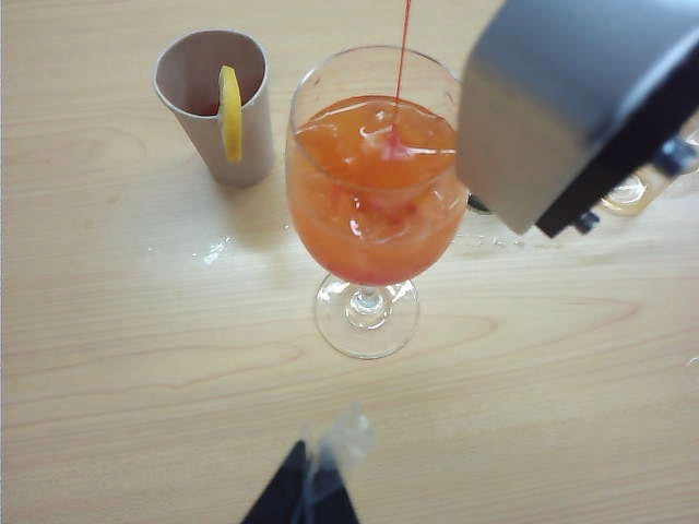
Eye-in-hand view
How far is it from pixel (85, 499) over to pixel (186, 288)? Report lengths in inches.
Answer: 5.6 in
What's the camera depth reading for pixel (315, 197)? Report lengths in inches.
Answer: 7.1 in
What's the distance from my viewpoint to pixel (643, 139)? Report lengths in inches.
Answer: 3.0 in
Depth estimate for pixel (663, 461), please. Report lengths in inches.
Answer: 12.2 in
